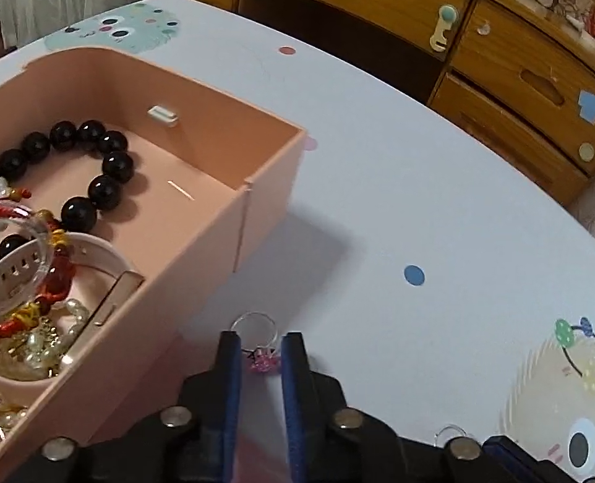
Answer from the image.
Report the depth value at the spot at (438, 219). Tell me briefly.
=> The spot at (438, 219) lies at roughly 19.1 cm from the camera.
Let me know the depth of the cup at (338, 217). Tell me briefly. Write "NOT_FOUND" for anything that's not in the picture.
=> NOT_FOUND
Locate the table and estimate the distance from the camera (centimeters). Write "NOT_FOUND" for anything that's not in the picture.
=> (441, 201), 20.0 cm
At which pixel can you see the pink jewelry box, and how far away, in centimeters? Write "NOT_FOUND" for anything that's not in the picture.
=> (268, 182), 12.3 cm
